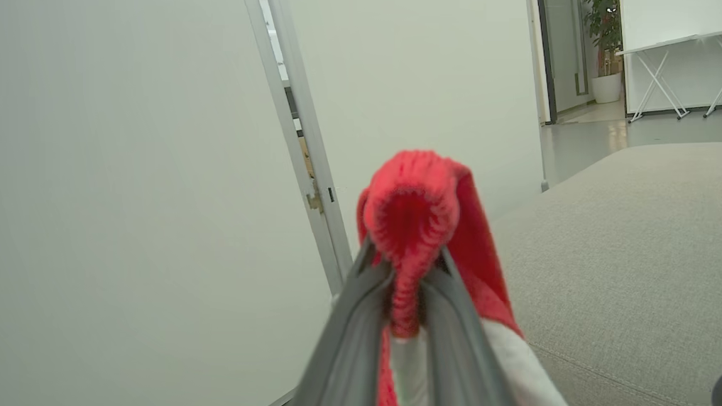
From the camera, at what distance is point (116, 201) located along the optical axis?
616 mm

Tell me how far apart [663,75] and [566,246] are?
3.63 m

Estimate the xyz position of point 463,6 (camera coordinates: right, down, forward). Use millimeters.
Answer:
(315, -604, 1033)

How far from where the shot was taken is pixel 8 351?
0.55 meters

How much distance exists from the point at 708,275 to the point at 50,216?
954 mm

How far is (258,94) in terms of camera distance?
732mm

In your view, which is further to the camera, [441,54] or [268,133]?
[441,54]

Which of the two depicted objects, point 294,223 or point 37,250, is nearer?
point 37,250

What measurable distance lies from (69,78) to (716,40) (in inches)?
159.78

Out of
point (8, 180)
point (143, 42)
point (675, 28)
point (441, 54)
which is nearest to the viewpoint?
point (8, 180)

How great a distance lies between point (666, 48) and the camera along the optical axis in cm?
281.6

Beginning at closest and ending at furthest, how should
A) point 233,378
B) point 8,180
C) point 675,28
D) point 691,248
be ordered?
point 691,248
point 8,180
point 233,378
point 675,28

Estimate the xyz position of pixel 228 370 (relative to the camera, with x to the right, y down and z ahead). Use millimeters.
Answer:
(-271, 347, 737)

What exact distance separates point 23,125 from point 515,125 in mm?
1281

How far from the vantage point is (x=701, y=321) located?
0.34 m

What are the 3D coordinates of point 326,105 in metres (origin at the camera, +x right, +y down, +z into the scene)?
(-0.076, -0.226, 0.814)

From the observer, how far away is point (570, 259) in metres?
0.51

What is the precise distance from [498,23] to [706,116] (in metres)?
2.96

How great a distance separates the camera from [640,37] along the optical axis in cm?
295.6

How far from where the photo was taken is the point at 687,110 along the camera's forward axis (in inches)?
112.38

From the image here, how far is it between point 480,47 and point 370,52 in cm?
44.3

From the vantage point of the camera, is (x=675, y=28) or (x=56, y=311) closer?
(x=56, y=311)

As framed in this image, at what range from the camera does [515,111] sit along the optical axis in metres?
1.21
